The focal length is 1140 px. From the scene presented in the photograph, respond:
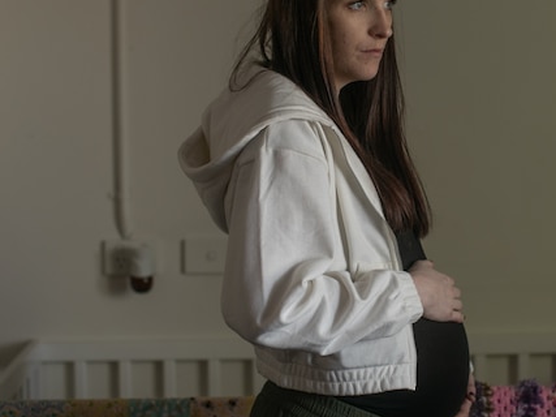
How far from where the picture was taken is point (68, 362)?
2500 millimetres

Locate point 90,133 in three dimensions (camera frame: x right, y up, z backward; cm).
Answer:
(-40, 16, -246)

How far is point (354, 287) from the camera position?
1.24m

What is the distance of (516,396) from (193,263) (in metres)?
0.83

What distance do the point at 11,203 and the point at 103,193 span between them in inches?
7.7

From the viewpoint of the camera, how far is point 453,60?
240 centimetres

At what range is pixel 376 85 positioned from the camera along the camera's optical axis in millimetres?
1495

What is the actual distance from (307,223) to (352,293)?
0.30ft

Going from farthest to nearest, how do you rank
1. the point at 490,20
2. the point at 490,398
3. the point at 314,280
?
the point at 490,20, the point at 490,398, the point at 314,280

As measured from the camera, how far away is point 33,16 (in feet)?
8.01

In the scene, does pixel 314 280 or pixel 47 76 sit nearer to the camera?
pixel 314 280

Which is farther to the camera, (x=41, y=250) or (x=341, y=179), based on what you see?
(x=41, y=250)

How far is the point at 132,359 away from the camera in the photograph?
248 centimetres

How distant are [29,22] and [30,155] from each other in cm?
28

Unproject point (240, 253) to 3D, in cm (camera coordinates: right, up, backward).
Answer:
(-4, -5, -124)

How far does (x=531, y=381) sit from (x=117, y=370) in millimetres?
970

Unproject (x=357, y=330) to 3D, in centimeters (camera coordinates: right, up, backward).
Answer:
(9, -13, -123)

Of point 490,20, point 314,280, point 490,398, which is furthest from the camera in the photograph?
point 490,20

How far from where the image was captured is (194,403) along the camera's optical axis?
1.97m

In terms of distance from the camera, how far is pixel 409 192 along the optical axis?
1461 millimetres

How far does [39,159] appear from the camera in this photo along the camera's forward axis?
2477 millimetres

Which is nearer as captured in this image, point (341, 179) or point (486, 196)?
point (341, 179)

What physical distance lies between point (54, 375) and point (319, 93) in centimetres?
136
